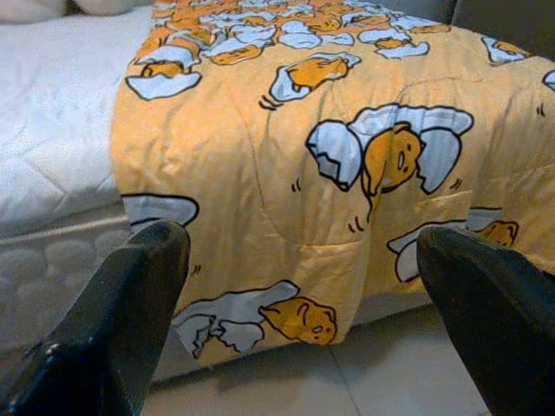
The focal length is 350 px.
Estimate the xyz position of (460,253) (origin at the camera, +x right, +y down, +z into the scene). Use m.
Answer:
(0.042, 0.011, 0.081)

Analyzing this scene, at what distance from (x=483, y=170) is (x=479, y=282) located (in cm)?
68.0

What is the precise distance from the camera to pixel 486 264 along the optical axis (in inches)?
2.89

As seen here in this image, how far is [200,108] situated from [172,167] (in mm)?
119

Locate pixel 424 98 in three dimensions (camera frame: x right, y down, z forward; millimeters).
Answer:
(261, -189, 622)

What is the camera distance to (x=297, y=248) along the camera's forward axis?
0.607 metres

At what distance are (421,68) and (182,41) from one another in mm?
541

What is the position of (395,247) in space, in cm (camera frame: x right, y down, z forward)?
(22.9, 8.4, 68.0)

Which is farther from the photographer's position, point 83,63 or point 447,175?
point 83,63

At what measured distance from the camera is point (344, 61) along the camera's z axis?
713 millimetres

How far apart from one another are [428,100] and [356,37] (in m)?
0.349

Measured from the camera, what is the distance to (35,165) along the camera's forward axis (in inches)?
19.96

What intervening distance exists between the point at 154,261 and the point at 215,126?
48.6 cm

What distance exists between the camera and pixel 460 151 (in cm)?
62.4

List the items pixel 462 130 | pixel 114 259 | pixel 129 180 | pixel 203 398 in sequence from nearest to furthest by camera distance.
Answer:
1. pixel 114 259
2. pixel 129 180
3. pixel 462 130
4. pixel 203 398

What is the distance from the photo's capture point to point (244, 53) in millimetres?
789

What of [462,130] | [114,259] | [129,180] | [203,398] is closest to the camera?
[114,259]

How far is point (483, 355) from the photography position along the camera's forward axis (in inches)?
2.99

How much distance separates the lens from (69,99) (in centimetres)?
64.9

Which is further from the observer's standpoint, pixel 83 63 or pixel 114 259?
pixel 83 63

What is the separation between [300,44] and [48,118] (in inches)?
22.03

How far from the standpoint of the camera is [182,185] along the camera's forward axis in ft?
1.698
